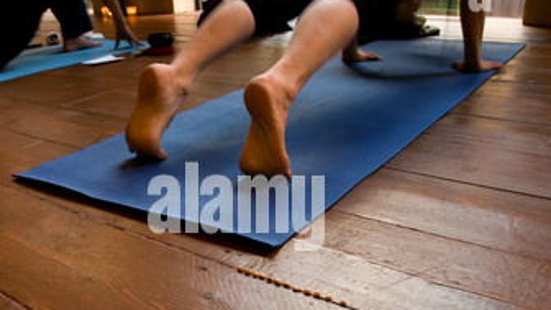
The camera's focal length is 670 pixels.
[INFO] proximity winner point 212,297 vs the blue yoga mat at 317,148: point 212,297
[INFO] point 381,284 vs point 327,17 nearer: point 381,284
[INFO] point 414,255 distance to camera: 4.2 feet
